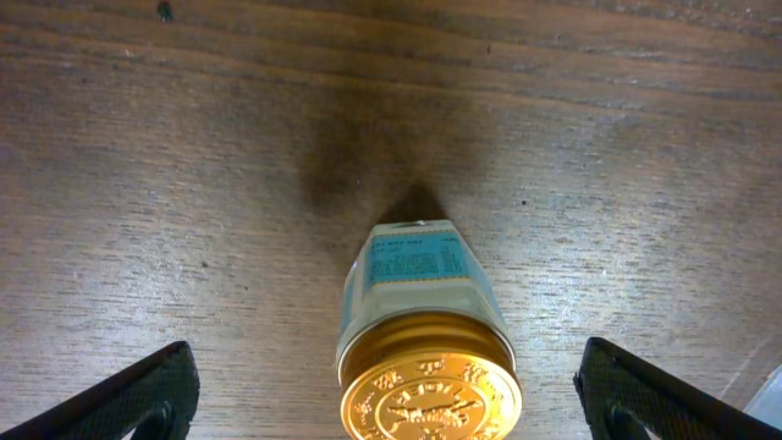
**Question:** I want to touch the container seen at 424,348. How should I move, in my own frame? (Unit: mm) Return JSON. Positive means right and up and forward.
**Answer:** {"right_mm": 7, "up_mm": 17, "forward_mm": -13}

